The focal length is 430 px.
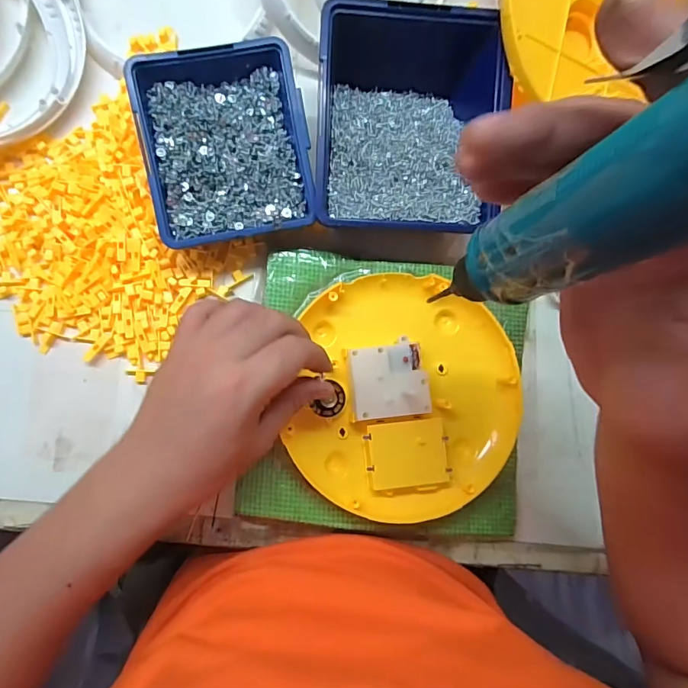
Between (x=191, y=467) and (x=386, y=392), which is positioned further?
(x=386, y=392)

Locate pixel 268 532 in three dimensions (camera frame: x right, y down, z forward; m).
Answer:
(-0.062, 0.152, 0.345)

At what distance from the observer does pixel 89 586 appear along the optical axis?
230mm

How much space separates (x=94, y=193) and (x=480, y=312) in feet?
1.060

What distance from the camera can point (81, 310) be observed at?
320 mm

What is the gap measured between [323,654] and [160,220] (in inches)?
11.75

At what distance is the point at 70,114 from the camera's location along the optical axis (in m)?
0.331

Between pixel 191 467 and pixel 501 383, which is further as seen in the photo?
pixel 501 383

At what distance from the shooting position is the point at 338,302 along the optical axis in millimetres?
339

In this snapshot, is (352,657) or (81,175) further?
(81,175)

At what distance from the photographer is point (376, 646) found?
0.245m

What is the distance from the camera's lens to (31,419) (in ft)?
1.045

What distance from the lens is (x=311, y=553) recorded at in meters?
0.327

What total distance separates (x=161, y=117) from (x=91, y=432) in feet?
0.820

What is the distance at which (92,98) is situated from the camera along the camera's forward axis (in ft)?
1.102

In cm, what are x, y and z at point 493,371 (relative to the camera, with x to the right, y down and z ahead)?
(11.7, 2.1, 35.2)

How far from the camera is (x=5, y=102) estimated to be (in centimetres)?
32.7

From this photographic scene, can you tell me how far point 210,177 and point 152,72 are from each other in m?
0.084

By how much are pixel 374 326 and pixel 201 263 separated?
0.499 ft

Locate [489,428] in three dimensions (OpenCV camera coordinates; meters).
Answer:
(0.113, 0.066, 0.352)

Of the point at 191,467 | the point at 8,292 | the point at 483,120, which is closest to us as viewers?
the point at 483,120

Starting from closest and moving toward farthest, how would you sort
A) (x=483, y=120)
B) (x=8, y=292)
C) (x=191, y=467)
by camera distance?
(x=483, y=120) → (x=191, y=467) → (x=8, y=292)

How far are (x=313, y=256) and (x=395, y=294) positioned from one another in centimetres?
7.4
